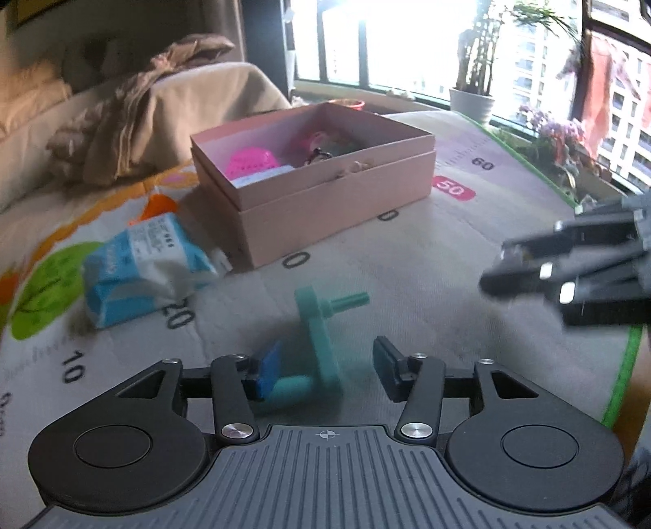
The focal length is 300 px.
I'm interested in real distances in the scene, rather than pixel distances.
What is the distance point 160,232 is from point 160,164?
0.483m

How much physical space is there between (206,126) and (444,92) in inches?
87.29

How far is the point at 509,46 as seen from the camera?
4.440 feet

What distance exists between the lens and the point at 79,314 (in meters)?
0.198

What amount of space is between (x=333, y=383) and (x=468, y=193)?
0.865 ft

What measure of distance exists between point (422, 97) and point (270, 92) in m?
2.078

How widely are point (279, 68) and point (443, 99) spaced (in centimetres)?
162.2

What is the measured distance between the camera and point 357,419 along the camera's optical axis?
0.464 feet

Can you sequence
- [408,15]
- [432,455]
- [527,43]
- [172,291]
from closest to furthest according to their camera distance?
[432,455]
[172,291]
[527,43]
[408,15]

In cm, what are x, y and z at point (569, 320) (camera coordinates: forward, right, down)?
(10.2, 10.7, 2.3)

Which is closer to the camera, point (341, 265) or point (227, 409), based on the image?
point (227, 409)

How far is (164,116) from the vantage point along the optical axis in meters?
0.505

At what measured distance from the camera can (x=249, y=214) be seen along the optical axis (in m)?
0.199

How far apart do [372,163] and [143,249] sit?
0.611 feet

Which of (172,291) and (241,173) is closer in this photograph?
(172,291)

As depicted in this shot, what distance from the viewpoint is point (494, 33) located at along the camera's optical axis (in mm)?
1196

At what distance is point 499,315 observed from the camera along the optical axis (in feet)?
0.600

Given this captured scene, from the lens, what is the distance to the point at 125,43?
0.768 metres

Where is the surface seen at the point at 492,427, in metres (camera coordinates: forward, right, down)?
(0.056, 0.038, 0.037)

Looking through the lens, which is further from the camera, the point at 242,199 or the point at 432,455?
the point at 242,199

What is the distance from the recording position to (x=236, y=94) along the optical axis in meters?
0.577

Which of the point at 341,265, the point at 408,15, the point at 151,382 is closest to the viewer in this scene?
the point at 151,382

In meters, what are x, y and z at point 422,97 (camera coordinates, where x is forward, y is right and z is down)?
(2.160, 0.794, -1.428)
